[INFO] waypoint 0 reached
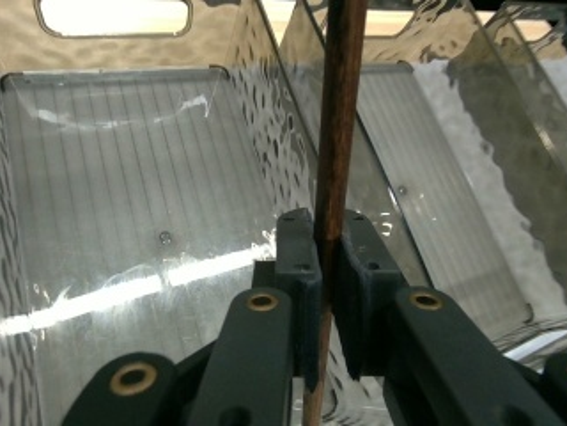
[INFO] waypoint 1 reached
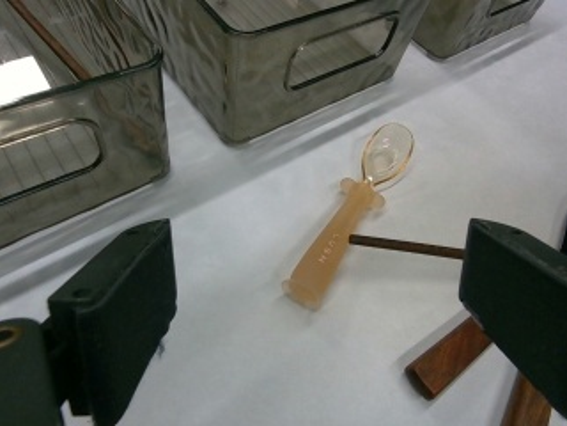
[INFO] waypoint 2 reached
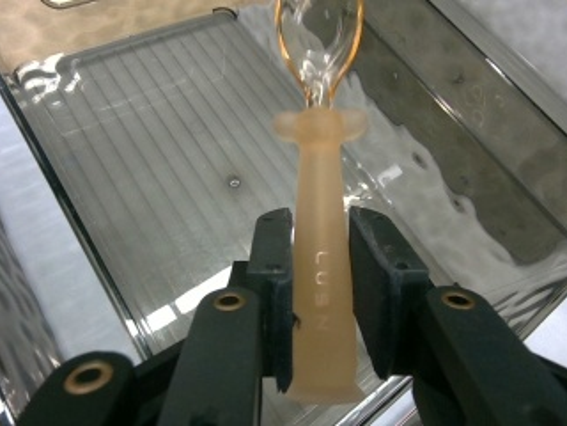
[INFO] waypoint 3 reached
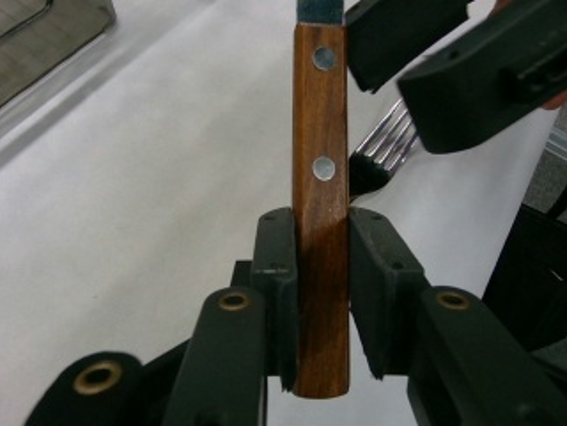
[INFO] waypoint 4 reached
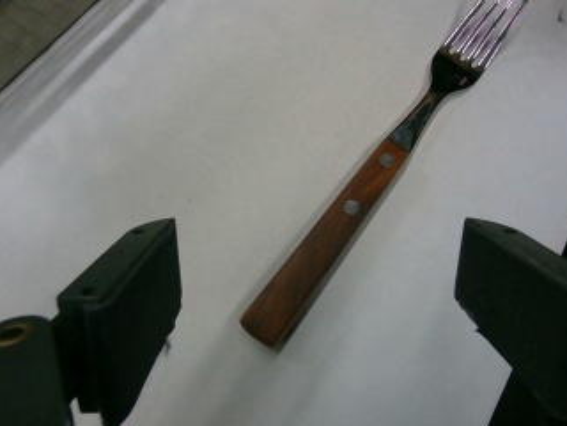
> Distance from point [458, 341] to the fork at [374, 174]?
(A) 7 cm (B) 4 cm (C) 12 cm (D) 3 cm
(A)
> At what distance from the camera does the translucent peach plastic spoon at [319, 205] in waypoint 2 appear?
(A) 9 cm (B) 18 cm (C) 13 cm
(A)
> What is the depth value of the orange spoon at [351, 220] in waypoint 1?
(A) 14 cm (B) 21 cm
(B)
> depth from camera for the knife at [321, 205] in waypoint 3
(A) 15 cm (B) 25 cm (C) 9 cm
(C)
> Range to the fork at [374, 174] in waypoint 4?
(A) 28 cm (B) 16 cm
(B)
